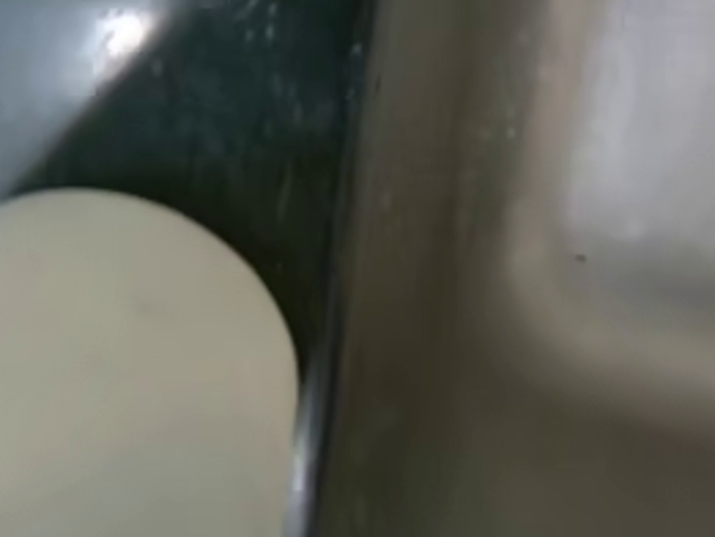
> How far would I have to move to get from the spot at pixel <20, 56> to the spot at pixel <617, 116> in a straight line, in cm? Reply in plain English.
Around 8.2 cm.
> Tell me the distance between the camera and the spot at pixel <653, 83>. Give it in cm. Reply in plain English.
About 12.1 cm.
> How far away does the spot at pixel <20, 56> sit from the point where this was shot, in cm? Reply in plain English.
It's roughly 12.6 cm from the lens.
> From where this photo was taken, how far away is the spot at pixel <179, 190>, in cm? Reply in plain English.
The spot at pixel <179, 190> sits about 13.0 cm away.
